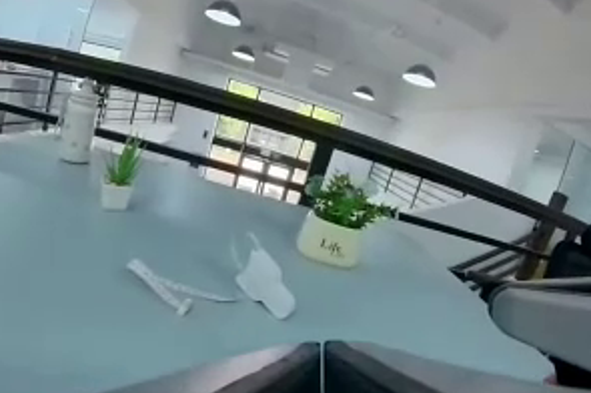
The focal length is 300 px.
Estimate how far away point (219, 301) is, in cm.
34.5
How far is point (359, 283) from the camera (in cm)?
52.7
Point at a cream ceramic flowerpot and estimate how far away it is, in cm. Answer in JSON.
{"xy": [325, 243], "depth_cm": 55.2}
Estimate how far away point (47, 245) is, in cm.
29.9
